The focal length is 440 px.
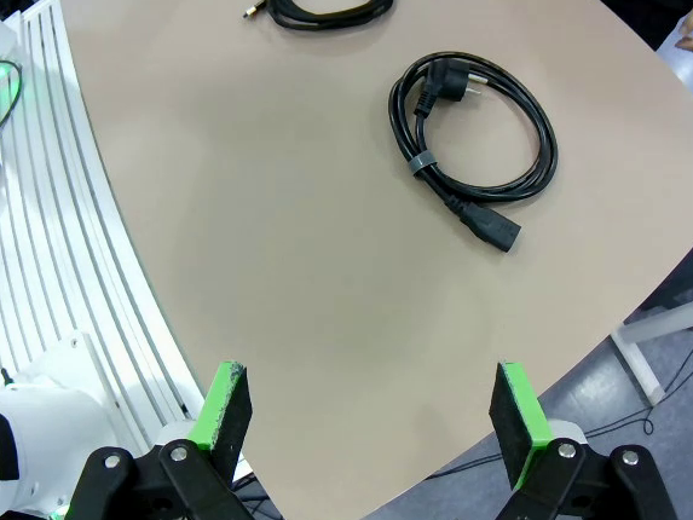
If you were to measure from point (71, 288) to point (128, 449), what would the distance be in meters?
0.216

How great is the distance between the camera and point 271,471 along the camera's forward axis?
0.281 m

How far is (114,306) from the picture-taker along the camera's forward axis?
1.555 feet

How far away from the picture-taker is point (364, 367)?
0.990ft

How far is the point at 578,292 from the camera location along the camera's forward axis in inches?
12.27

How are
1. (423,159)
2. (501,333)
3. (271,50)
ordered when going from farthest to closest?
(271,50), (423,159), (501,333)

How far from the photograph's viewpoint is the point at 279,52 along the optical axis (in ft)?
1.288

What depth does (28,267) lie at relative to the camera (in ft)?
1.626

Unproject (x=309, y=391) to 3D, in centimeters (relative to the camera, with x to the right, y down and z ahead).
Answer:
(-2.7, 9.2, 29.8)

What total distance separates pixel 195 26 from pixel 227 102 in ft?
0.431

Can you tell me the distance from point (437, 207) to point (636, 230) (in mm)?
186

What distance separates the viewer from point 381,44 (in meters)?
0.391

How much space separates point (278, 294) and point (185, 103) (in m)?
0.211

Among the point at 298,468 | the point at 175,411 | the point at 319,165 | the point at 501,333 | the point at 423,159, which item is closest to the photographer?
the point at 298,468

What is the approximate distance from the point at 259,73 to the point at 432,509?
114.1 centimetres

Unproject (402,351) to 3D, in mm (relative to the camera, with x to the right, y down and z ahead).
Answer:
(39, 65, 304)

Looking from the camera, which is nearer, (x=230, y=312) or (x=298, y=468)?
(x=298, y=468)

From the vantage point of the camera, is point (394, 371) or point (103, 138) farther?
point (103, 138)

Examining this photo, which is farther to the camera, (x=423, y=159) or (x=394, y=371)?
(x=423, y=159)

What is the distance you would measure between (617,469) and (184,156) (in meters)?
0.375

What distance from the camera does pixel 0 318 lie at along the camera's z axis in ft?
1.559

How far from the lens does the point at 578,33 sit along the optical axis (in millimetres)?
396

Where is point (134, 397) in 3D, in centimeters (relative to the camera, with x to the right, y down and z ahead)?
(-24.1, 15.5, 44.0)
